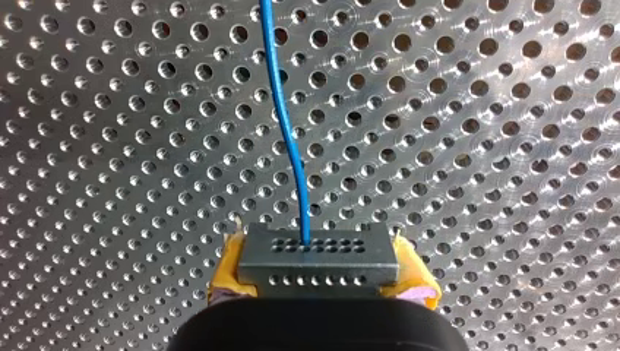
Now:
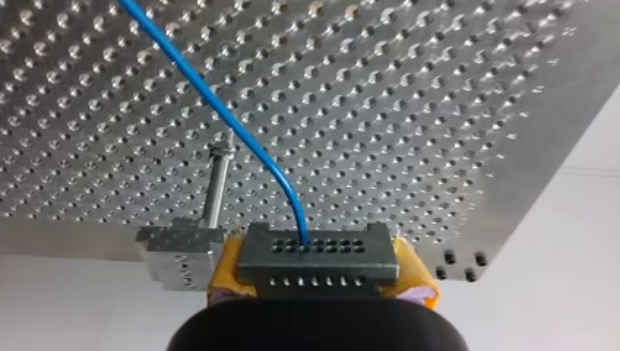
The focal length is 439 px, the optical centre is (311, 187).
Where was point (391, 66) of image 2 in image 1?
out of view
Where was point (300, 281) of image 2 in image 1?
moved
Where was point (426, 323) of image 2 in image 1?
on the gripper
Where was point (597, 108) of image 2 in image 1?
out of view
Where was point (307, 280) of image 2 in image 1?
moved
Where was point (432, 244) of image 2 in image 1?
out of view
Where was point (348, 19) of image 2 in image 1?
out of view
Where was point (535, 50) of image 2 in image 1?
out of view
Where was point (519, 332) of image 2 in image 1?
out of view
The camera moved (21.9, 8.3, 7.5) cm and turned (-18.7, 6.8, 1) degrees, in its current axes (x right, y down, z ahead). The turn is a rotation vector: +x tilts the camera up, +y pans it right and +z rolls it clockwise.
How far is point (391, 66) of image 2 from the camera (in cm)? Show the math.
Same point in image 1: out of view, so can't triangulate
Depth by eye ≈ 26.9 cm
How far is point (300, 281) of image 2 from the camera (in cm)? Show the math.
Same point in image 1: it moved, so can't triangulate
Depth by eye ≈ 11.3 cm
